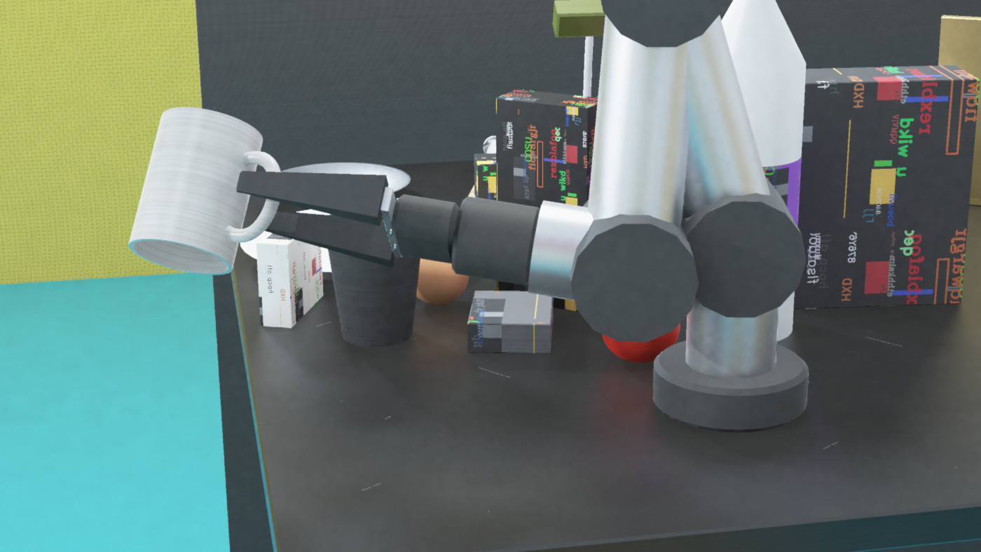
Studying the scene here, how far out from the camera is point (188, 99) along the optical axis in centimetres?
405.4

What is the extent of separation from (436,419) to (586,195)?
0.288 metres

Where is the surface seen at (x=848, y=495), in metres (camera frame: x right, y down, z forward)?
(0.244, 0.150, 1.161)

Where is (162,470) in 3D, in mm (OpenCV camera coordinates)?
(-597, 354, 3097)

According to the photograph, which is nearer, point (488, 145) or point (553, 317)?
point (553, 317)

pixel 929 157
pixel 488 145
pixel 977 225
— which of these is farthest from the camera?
pixel 488 145

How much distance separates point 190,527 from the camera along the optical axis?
2.880 metres

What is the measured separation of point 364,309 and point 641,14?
38.8cm

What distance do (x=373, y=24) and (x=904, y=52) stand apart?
0.712m

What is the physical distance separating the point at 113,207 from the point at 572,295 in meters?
3.034

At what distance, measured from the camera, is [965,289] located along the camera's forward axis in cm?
156.8

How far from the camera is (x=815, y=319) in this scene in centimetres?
149.6

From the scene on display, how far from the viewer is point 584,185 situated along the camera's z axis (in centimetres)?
147.8

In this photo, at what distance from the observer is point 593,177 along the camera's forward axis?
122.8 cm

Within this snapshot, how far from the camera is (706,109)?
120.8cm

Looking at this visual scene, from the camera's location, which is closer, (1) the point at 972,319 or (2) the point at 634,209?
(2) the point at 634,209

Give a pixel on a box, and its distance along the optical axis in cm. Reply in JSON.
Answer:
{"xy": [510, 322], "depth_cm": 141.6}

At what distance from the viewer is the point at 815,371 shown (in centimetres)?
137.7
